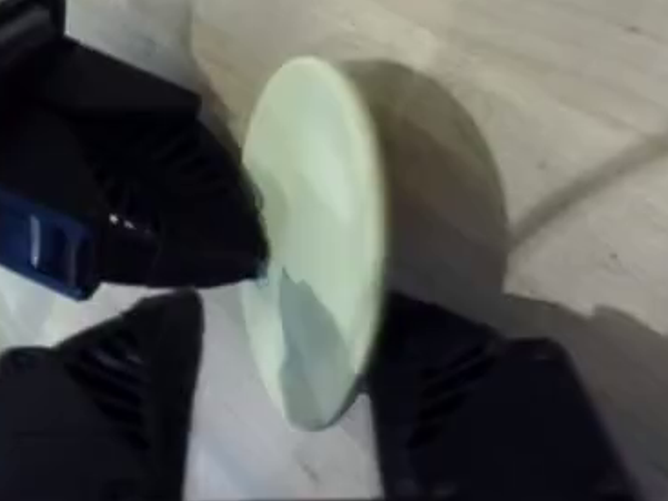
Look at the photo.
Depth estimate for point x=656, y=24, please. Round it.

approx. 17 cm

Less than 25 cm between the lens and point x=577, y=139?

yes

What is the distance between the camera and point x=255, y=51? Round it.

approx. 25 cm

